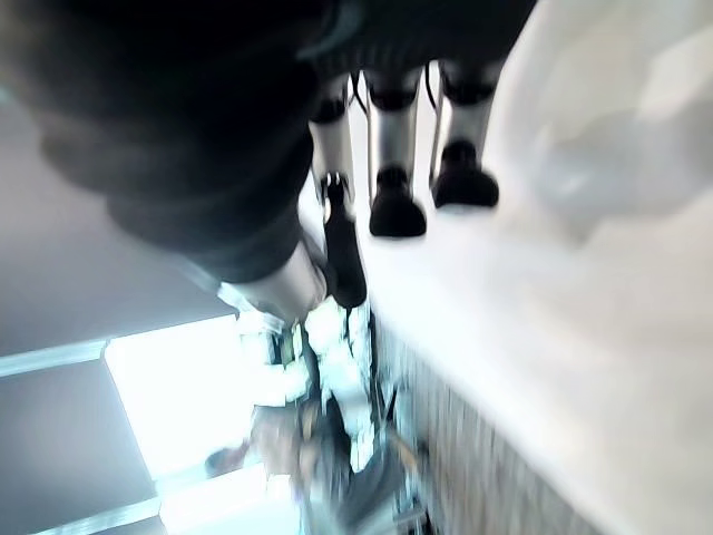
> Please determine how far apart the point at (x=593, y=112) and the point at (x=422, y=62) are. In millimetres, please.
About 142 mm.
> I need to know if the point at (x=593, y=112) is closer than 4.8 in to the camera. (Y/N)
N.
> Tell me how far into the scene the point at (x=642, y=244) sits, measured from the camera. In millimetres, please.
About 187 mm.
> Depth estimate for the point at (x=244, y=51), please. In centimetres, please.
About 7.7 cm.
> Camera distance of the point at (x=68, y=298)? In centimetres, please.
About 105.5 cm.
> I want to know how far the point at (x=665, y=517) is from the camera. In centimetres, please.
About 20.7 cm.
